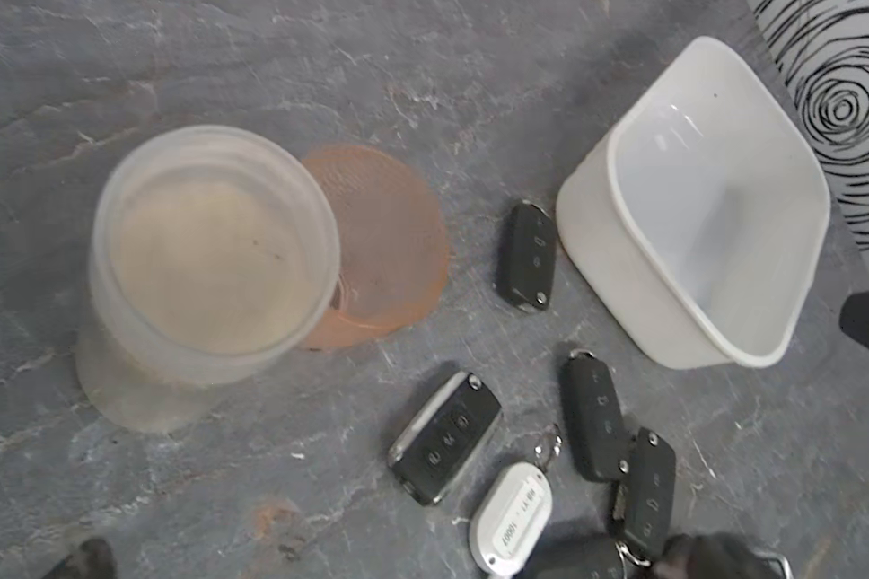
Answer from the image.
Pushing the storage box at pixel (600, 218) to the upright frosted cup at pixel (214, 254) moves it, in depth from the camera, closer
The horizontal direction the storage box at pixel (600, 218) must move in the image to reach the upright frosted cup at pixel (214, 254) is left.
